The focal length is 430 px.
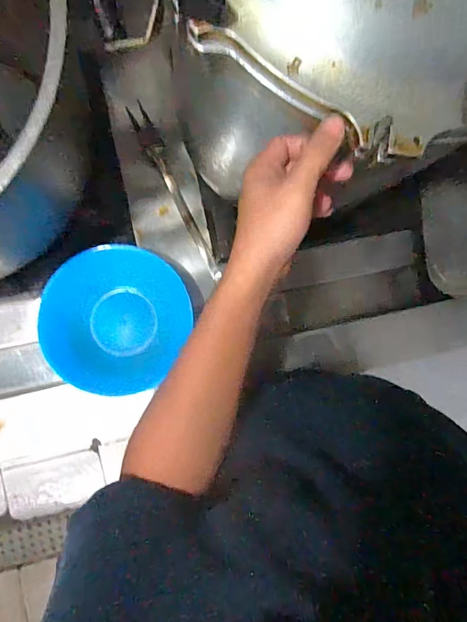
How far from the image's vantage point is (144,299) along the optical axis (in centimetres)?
66.3

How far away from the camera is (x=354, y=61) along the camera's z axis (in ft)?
1.009

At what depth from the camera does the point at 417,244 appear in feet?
2.396

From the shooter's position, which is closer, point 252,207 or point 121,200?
point 252,207

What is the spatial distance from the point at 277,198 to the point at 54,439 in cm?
118.8

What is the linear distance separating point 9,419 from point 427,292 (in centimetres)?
116.0

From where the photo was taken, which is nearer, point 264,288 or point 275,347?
point 264,288

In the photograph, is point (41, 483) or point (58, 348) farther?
point (41, 483)

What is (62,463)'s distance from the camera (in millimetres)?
1260

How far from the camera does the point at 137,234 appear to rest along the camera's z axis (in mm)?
688

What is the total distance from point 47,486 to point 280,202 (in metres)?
1.255

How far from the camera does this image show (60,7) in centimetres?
34.4

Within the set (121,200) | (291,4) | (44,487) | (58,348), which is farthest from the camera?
(44,487)

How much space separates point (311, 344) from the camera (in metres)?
0.692

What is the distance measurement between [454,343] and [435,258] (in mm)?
269

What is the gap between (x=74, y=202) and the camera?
0.646m

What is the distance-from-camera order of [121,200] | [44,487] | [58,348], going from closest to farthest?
[58,348] → [121,200] → [44,487]

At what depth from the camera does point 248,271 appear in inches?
13.03

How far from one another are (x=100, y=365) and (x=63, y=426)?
0.736 meters

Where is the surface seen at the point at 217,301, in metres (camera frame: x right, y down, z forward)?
(-0.013, -0.008, 0.341)

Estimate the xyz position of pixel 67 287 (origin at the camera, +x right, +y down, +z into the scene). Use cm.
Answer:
(-23.9, -3.4, 61.2)

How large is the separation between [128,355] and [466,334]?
663 mm

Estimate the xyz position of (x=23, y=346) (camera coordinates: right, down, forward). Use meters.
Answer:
(-0.339, 0.058, 0.689)
